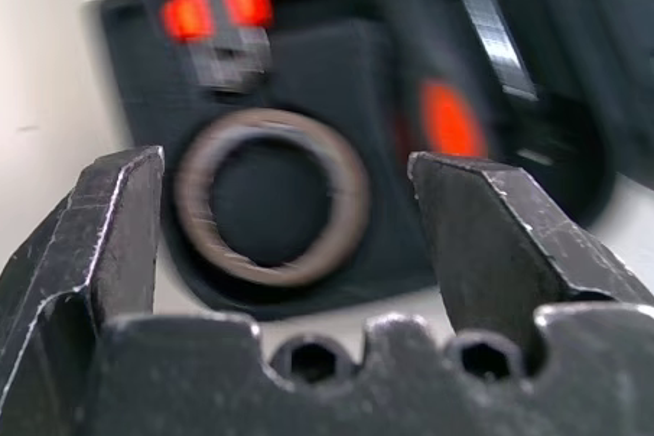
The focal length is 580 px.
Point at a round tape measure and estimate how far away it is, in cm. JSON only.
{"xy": [270, 194], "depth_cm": 16.4}
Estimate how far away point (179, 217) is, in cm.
16.2
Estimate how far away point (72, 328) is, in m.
0.064
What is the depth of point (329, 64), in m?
0.172
